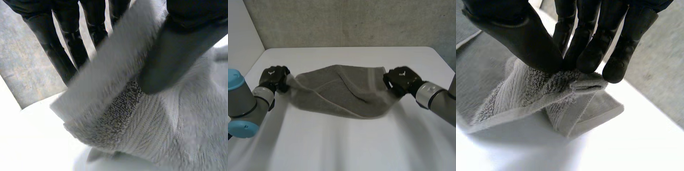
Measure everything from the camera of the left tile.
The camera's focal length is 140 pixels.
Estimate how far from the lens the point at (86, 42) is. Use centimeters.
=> Roughly 59.0 centimeters
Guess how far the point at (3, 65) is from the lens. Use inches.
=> Roughly 21.3 inches
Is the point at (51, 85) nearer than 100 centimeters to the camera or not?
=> Yep
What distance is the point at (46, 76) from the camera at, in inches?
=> Roughly 23.0 inches
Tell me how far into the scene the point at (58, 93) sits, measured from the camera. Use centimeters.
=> Roughly 61.4 centimeters
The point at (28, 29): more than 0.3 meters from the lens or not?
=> Yep
